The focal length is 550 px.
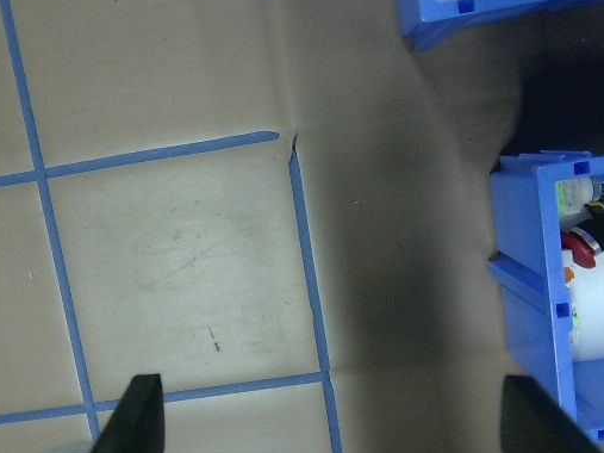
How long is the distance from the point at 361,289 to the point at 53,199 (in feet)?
1.006

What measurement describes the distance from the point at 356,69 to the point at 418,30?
8.5 centimetres

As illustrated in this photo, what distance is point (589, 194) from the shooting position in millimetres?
477

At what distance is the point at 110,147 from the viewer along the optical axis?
510 millimetres

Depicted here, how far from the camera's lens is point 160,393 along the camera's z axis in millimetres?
139

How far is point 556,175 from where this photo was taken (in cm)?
37.4

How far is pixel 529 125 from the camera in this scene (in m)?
0.501

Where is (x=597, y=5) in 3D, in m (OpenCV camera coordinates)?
(0.257, -0.193, 0.486)

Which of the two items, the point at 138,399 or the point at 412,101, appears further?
the point at 412,101

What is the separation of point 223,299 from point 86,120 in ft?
0.698

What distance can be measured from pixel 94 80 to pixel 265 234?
214 mm

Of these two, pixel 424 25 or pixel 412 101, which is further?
pixel 412 101

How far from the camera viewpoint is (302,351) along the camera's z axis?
0.536 m

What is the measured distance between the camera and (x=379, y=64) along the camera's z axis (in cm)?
49.5

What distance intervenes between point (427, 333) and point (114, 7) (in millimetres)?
419

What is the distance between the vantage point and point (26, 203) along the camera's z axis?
0.518 m

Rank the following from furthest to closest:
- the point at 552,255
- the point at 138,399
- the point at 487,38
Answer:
the point at 487,38 → the point at 552,255 → the point at 138,399

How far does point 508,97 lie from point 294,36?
198 mm

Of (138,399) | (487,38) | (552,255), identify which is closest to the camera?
(138,399)

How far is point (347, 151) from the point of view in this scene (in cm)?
50.7

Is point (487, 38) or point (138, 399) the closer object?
point (138, 399)

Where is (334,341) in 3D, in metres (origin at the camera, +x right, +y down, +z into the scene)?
(0.031, 0.110, 0.534)

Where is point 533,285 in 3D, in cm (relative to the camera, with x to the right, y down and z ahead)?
(17.3, 4.4, 42.4)
